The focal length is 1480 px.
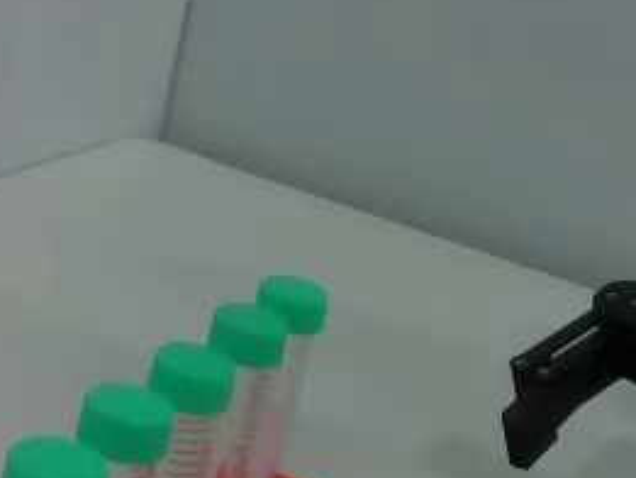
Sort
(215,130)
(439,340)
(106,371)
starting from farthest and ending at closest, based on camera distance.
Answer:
1. (215,130)
2. (439,340)
3. (106,371)

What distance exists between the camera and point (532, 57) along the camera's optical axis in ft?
3.073

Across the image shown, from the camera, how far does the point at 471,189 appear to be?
0.970 m

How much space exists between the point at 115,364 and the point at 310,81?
15.44 inches

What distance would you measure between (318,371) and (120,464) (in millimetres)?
375

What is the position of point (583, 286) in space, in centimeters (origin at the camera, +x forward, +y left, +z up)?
(94.4, -16.9, -3.0)

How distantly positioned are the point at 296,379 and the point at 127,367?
0.731 feet

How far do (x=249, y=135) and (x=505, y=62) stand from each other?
7.15 inches

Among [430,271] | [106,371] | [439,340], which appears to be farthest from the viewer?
[430,271]

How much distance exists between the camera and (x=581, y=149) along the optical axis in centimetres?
94.1

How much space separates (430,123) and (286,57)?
106 mm

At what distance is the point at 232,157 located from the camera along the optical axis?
1.017 m

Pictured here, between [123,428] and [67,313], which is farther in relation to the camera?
[67,313]

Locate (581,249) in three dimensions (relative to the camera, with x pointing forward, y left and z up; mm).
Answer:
(957, -169, -7)

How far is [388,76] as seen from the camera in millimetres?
969

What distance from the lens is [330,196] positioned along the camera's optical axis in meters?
1.001

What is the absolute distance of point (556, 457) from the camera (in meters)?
0.666

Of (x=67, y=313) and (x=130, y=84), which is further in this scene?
(x=130, y=84)

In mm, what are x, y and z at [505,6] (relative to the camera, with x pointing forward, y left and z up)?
(935, -116, 144)

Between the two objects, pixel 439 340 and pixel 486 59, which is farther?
pixel 486 59

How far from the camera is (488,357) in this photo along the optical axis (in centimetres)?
77.3

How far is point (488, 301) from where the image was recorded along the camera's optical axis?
2.837ft

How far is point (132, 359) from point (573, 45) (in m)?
0.405
